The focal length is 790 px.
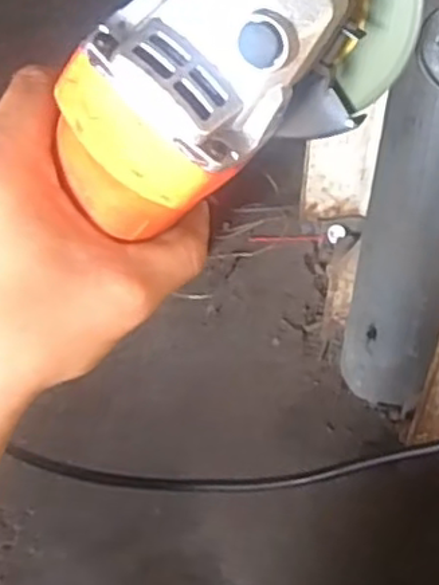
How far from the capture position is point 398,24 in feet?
0.953

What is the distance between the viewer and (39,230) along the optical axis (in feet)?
0.931

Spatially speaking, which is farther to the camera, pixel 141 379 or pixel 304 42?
pixel 141 379

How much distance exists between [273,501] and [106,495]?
17.9cm

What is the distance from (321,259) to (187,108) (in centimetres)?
85.6

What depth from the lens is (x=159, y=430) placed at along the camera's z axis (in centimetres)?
93.9

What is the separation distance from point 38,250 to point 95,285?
2.3 cm

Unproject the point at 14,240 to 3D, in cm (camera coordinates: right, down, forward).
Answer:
(-7.0, -1.8, 28.4)

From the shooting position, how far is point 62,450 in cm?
92.5

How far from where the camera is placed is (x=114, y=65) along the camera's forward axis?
259 millimetres

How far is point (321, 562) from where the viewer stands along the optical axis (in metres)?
0.835

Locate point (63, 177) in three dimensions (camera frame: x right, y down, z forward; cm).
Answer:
(-5.5, -4.2, 29.3)

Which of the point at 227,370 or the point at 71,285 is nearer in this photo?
the point at 71,285

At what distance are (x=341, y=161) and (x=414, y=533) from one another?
1.560 ft

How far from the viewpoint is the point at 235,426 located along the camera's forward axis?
0.939 metres

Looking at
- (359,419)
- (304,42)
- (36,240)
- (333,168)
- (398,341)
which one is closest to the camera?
(304,42)

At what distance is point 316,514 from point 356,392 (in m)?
0.158

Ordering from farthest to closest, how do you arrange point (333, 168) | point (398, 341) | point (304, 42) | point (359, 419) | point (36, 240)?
point (333, 168)
point (359, 419)
point (398, 341)
point (36, 240)
point (304, 42)

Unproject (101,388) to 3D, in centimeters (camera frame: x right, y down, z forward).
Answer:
(-13.2, 10.8, 95.0)

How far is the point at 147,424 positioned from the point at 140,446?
24 millimetres

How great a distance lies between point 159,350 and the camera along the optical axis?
0.997m

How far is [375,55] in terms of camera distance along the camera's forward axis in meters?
0.300
